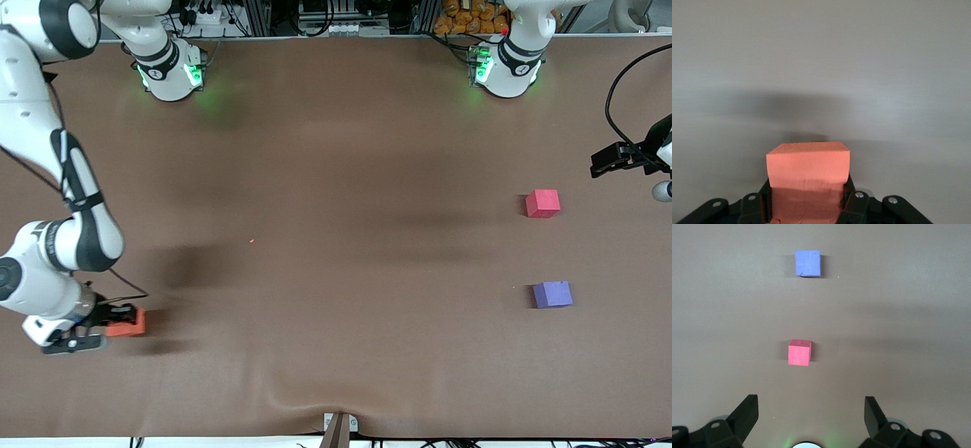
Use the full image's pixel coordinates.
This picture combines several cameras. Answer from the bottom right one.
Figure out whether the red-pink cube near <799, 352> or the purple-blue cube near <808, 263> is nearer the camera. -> the purple-blue cube
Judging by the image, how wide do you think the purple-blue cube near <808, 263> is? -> 0.063 meters
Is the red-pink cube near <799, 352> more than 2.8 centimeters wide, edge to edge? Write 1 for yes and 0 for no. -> 1
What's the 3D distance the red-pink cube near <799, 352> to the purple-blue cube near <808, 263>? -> 0.237 meters
